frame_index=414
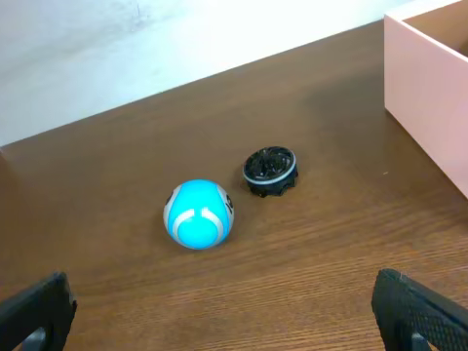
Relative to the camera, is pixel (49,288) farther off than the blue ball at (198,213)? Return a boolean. false
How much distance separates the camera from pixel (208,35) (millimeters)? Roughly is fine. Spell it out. five hundred thirty-nine millimetres
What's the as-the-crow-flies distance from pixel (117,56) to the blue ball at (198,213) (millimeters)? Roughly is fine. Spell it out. four hundred twenty-nine millimetres
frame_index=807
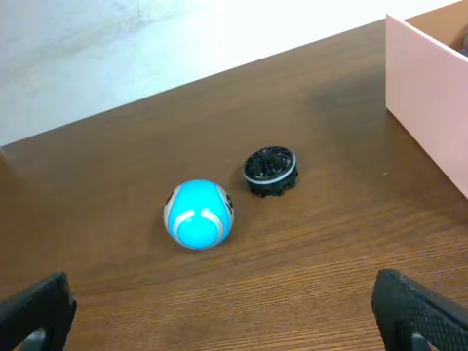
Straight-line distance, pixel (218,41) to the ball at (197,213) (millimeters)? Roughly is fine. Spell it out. three hundred ninety-five millimetres
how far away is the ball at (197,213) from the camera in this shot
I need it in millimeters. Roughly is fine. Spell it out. two hundred forty-nine millimetres
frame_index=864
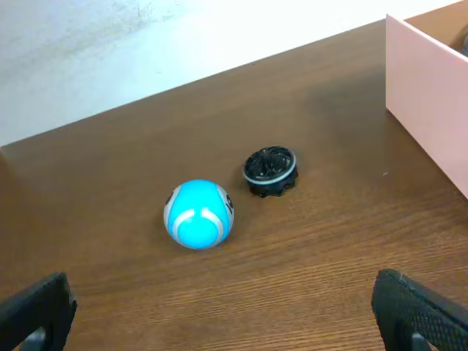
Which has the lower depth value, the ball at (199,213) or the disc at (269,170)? the ball
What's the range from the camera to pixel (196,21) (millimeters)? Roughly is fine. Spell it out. five hundred twenty-four millimetres
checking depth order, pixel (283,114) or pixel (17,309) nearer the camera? pixel (17,309)
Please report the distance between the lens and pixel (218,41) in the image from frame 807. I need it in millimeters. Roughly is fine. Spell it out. five hundred forty-six millimetres
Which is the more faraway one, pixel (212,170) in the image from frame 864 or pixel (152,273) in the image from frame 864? pixel (212,170) in the image from frame 864
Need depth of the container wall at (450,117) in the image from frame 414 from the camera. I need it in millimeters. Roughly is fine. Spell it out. two hundred thirty-three millimetres
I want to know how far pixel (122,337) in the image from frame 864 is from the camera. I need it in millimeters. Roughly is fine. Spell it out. two hundred forty-three millimetres
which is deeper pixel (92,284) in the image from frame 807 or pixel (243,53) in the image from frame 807 pixel (243,53) in the image from frame 807
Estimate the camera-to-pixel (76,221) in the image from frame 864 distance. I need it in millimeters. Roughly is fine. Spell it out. three hundred seventy-eight millimetres
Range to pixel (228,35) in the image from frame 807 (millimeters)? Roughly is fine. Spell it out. five hundred forty millimetres
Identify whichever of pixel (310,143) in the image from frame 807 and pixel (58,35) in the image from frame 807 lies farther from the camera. pixel (58,35) in the image from frame 807
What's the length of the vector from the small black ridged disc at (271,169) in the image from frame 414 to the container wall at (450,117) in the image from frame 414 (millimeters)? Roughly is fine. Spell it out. one hundred forty-six millimetres
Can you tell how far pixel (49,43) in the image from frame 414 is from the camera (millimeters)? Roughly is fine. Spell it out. five hundred thirty-six millimetres
